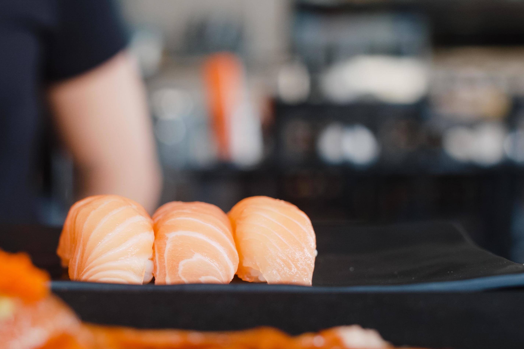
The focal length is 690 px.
**Can you tell how far the salmon nigiri sushi at (107, 240) is from the camera? Report lengths in inches. Use a full sentence.**
Seen from the camera, the salmon nigiri sushi at (107, 240) lies at a depth of 11.1 inches.

**The spot at (100, 259) vs the spot at (26, 2): is the first one nearer the camera?**
Yes

**what is distance of the spot at (16, 54) to the camera
Report lengths in inches. Use a full sentence.**
Measured from the camera, the spot at (16, 54) is 16.6 inches away.

**Would you say the spot at (207, 255) sits under 20 inches away from the camera?**
Yes

**Measure the spot at (16, 54) to the salmon nigiri sushi at (107, 240), straight line. Report lengths in inches. Use a full sentence.**
From the spot at (16, 54) to the salmon nigiri sushi at (107, 240) it is 7.4 inches.

